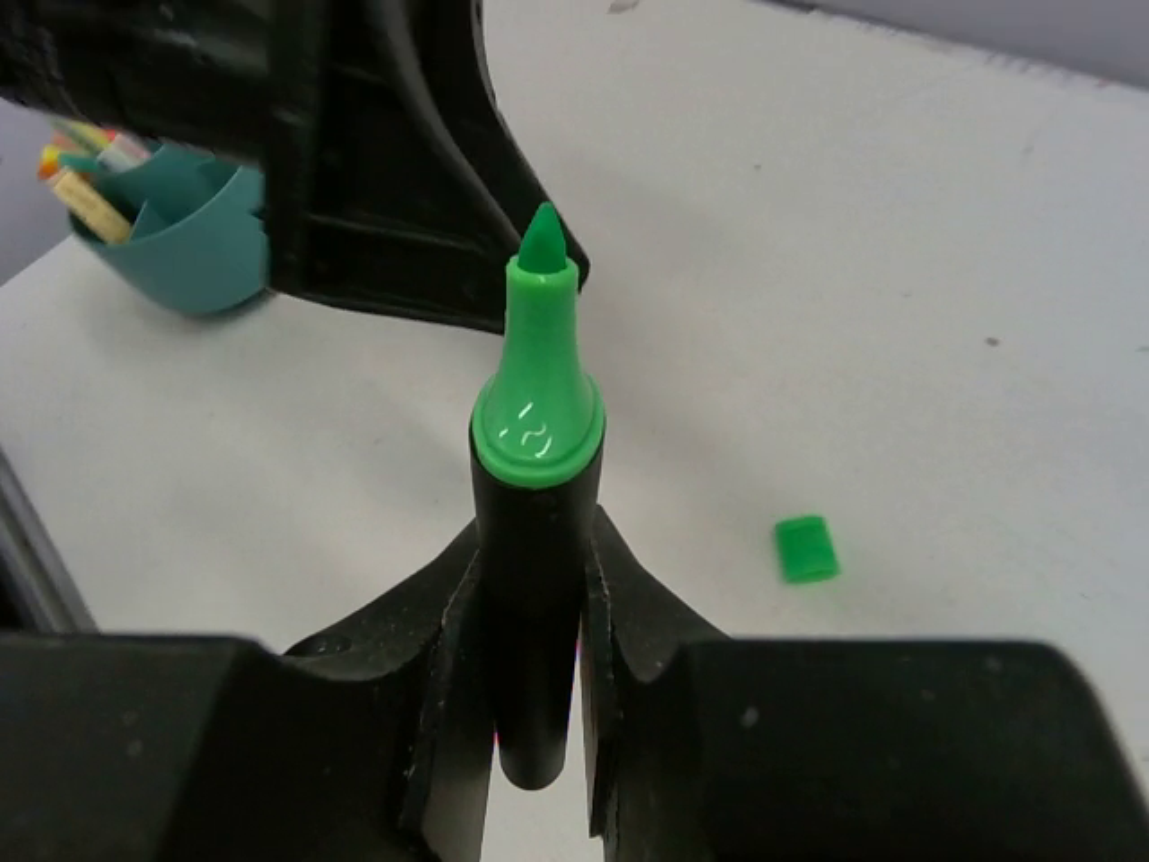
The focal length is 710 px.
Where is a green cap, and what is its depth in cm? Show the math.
Pixel: (541, 417)
Opposite edges: (523, 486), (575, 264)
Span in pixels = √((575 - 523)² + (486 - 264)²) = 228 px
Actual span ≈ 2.7 cm
Depth = focal length · actual span / span in pixels = 710 · 2.7 / 228 = 8.4 cm
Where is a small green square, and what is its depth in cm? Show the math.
Pixel: (808, 555)
Opposite edges: (800, 517), (813, 580)
Span in pixels = √((813 - 800)² + (580 - 517)²) = 64 px
Actual span ≈ 3.3 cm
Depth = focal length · actual span / span in pixels = 710 · 3.3 / 64 = 36.6 cm
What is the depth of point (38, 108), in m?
0.230
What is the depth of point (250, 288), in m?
0.533
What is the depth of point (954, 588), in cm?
33.8
